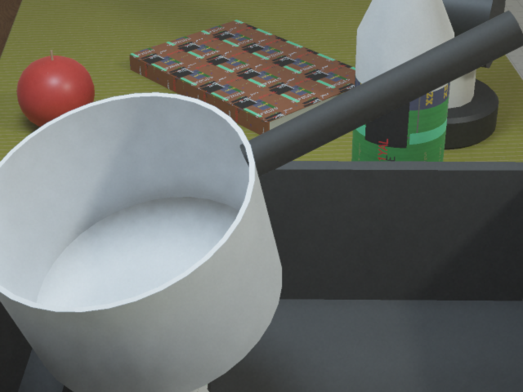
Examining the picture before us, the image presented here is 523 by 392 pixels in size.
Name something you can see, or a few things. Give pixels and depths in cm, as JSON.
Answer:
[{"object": "book", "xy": [245, 73], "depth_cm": 117.9}]

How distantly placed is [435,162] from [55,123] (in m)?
0.286

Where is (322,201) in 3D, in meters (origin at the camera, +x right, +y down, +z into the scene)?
(0.045, 0.004, 0.792)

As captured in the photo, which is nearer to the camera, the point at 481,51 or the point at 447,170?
the point at 481,51

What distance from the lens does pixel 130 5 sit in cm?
142.8

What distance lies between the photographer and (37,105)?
3.492 feet

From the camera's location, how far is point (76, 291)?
68.8cm

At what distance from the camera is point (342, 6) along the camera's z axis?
1.418 metres

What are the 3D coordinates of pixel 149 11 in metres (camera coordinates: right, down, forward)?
(-0.149, -0.244, 1.406)

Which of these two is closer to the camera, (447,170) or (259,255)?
(259,255)

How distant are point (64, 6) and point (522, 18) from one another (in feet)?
8.710

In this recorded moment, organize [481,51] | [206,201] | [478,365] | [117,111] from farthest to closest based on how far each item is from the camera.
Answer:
[478,365]
[206,201]
[117,111]
[481,51]

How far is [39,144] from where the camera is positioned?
26.25 inches

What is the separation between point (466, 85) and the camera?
1.060m

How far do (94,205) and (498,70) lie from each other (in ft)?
2.170

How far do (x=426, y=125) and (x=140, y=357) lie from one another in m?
0.350

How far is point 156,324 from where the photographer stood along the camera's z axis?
570mm

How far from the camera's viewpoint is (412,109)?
0.825 meters
